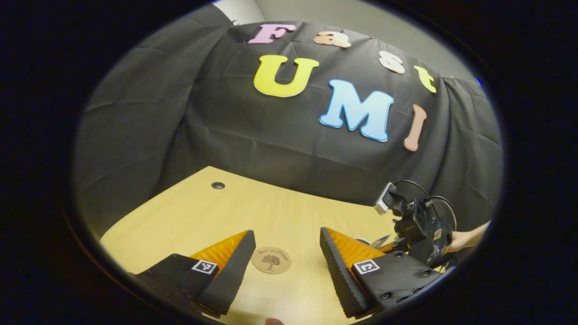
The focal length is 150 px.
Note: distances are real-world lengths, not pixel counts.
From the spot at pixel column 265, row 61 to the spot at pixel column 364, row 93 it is 724 millimeters.
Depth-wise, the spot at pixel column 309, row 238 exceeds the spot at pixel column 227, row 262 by 289 millimeters.
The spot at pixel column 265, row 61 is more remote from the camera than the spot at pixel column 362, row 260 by 692 millimeters.
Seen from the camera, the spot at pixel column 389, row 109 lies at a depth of 707 millimeters.
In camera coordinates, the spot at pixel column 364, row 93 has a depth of 725 millimeters.
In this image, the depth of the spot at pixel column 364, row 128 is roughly 739 millimeters.
